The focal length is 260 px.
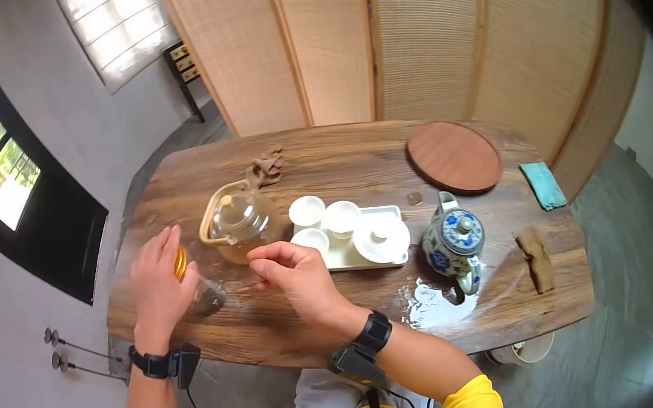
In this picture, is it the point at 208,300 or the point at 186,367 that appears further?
the point at 208,300

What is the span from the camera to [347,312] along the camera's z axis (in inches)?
11.43

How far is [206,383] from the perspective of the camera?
924mm

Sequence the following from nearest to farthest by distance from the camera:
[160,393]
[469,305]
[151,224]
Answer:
[160,393] < [469,305] < [151,224]

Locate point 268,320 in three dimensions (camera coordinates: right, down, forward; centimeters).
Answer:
(-10.0, 20.4, 41.9)

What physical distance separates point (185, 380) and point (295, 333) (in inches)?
7.90

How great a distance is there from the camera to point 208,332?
1.341ft

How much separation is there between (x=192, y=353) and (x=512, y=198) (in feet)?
2.298

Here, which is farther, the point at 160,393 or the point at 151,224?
the point at 151,224

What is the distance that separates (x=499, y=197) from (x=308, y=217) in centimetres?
43.8

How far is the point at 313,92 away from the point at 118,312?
4.222ft

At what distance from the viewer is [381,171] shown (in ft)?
1.948

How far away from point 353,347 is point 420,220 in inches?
11.78

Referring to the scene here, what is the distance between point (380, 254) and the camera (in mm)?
412

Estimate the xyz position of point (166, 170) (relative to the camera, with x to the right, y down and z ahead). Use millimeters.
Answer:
(-486, -114, 694)

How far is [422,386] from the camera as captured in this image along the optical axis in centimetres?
26.3

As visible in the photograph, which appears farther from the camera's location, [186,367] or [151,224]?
[151,224]

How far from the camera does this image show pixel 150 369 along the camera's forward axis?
23.5cm

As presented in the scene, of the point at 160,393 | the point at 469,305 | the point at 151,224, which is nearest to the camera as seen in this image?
the point at 160,393

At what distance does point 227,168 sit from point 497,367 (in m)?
1.292

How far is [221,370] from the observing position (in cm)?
94.7

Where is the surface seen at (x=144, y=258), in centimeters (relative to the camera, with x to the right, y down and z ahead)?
(-26.4, 7.4, 30.9)

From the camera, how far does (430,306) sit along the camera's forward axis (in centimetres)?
41.2
